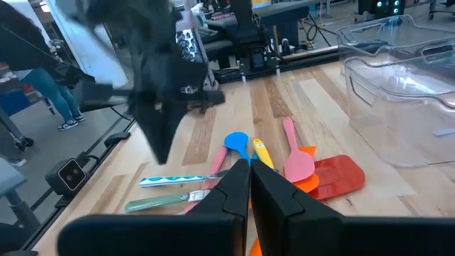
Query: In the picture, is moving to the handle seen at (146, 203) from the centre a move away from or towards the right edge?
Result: Away from
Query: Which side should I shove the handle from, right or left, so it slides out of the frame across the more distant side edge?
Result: Left
